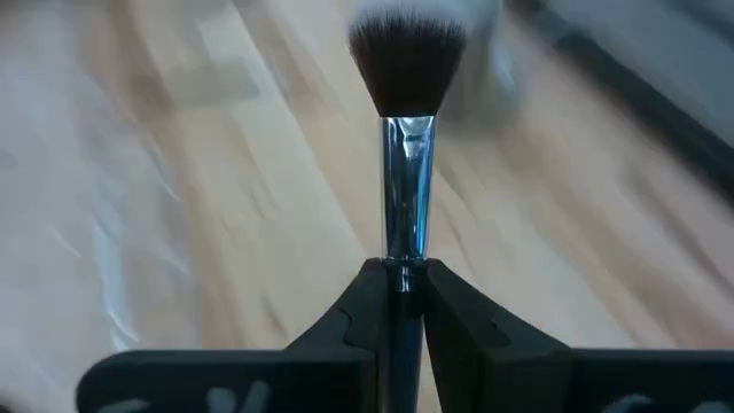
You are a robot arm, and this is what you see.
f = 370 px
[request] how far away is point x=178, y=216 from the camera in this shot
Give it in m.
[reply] 0.300
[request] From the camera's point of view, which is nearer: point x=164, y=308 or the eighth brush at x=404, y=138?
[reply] eighth brush at x=404, y=138
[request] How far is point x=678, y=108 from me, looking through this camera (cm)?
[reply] 29.1
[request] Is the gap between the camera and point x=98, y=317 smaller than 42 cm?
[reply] Yes
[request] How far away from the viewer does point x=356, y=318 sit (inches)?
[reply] 2.8
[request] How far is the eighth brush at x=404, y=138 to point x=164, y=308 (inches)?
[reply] 9.9
